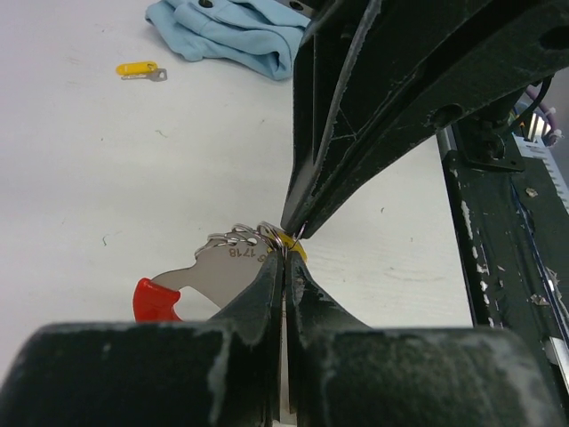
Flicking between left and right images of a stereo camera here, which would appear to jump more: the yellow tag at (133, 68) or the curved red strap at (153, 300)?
the curved red strap
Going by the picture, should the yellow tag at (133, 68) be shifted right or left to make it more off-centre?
left
